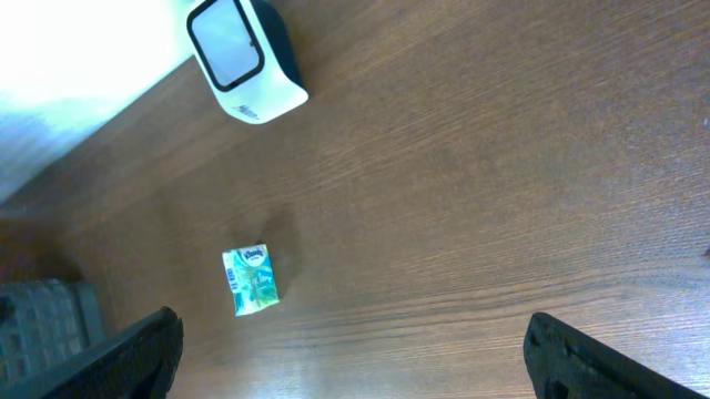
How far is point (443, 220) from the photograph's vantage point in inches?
13.78

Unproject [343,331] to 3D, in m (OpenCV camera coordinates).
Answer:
(-0.010, 0.150, 0.405)

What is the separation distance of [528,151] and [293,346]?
34.0 centimetres

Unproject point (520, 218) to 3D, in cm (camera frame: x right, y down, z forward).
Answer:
(15.0, 1.8, 31.8)

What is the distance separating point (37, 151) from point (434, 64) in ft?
2.34

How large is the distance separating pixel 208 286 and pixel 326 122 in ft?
0.95

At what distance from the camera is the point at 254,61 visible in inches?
14.33

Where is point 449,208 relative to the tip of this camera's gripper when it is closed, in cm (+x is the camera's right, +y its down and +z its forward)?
(9.4, -2.5, 25.1)

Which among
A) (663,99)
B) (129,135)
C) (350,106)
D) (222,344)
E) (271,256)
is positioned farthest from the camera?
(129,135)

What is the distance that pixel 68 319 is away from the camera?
1.919ft

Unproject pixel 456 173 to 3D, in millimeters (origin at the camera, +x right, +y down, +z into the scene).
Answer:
(100, -24, 343)

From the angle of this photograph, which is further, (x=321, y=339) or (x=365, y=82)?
(x=321, y=339)

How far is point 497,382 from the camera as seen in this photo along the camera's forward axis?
0.33 meters

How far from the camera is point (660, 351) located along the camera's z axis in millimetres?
276

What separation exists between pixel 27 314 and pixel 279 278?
0.42m

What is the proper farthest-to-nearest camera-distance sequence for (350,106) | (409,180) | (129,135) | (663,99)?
(129,135), (350,106), (409,180), (663,99)

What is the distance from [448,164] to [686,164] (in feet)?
0.58

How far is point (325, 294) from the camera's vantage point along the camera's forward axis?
0.41 m

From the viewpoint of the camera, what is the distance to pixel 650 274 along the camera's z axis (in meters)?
0.28

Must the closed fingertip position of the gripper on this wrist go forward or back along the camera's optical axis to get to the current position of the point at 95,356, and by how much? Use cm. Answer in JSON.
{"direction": "back", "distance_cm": 2.8}

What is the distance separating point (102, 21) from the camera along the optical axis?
41.0cm

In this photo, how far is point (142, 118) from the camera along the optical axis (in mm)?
558

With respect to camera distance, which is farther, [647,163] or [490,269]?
[490,269]

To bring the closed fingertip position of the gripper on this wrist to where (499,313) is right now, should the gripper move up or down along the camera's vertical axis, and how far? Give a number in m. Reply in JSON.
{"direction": "down", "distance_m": 0.070}

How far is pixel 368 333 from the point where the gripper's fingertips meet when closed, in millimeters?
316

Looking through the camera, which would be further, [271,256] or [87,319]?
[87,319]

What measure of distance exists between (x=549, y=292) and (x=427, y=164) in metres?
0.16
